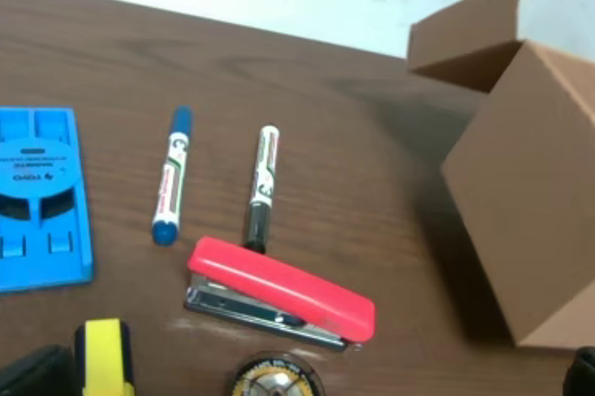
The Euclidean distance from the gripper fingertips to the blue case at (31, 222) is twenty-five centimetres.
